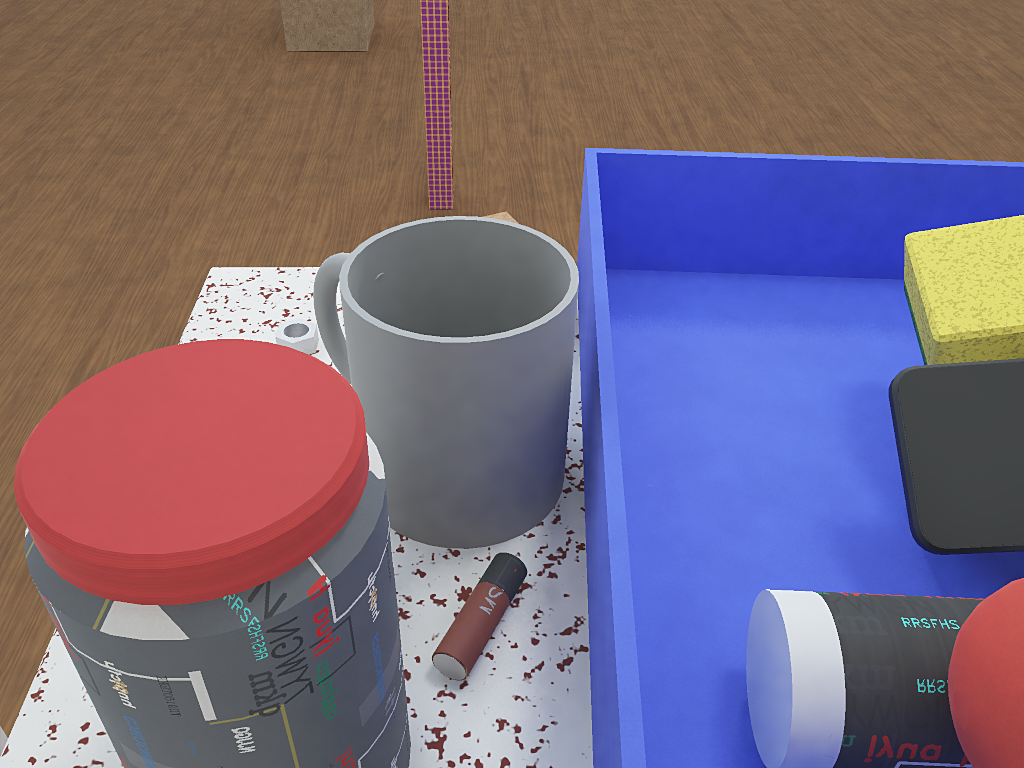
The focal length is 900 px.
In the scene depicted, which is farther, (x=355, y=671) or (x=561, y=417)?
(x=561, y=417)

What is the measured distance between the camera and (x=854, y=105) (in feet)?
7.812

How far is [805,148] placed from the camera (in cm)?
215.9

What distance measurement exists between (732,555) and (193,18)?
300.0 cm

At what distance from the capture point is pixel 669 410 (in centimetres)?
42.7

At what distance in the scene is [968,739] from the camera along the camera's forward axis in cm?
22.4

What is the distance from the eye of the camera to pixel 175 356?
22.2 centimetres

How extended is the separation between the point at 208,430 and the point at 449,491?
15.1cm

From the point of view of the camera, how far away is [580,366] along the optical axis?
0.454m

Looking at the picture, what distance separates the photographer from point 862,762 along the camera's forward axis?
261 millimetres

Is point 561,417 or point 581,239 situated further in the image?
point 581,239

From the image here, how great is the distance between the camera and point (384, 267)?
361 millimetres

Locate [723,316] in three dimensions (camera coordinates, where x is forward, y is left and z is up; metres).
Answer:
(0.490, -0.115, 0.037)

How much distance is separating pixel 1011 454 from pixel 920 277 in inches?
3.54

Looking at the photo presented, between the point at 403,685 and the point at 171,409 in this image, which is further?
the point at 403,685

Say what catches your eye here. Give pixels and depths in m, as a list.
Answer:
- battery (479, 617): 0.319 m
- jar (221, 560): 0.175 m

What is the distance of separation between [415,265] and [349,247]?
4.678 feet

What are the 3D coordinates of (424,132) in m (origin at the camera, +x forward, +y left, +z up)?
(2.193, 0.213, 0.613)
